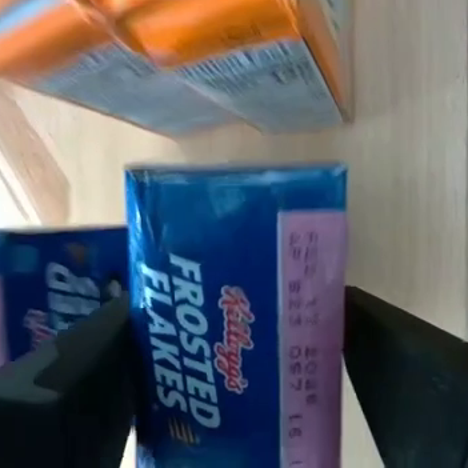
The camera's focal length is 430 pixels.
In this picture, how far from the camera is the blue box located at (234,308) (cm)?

7.9 cm

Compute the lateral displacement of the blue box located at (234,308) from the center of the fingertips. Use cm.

left by 0.6 cm

